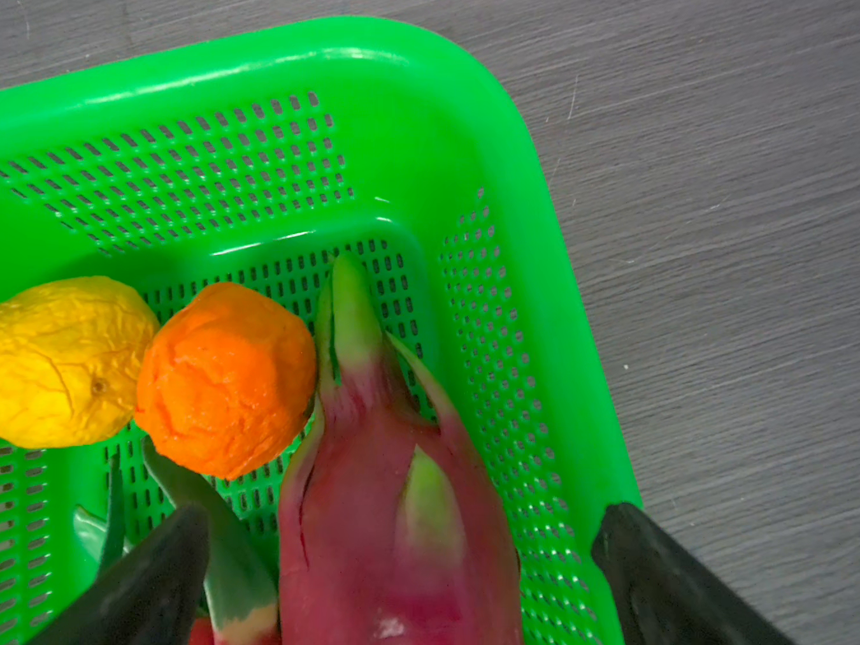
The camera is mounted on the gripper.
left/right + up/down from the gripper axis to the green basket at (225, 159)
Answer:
You'd move 8.3 cm left and 4.8 cm up.
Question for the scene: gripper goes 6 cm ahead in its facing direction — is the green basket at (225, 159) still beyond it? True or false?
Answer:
True.
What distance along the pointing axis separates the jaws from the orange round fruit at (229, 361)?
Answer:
It's 6.4 cm.
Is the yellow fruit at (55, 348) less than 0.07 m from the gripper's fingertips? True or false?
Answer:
False.
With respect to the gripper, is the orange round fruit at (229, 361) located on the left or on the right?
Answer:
Easy: left.
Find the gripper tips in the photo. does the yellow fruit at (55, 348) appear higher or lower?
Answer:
The yellow fruit at (55, 348) is higher in the photo.
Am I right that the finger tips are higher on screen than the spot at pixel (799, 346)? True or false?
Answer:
False.
